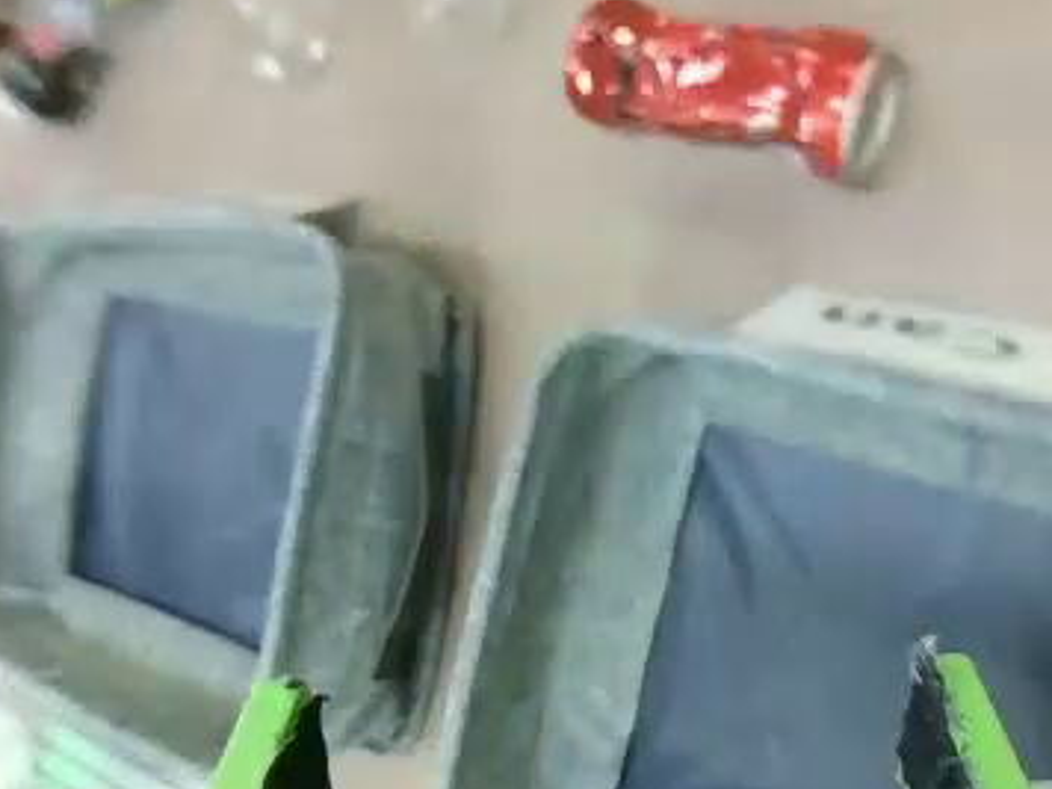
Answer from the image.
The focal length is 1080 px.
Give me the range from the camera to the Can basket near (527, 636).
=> approx. 16.2 inches
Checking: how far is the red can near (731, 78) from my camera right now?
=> approx. 14.6 inches
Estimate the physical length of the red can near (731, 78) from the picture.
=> approx. 5.0 inches
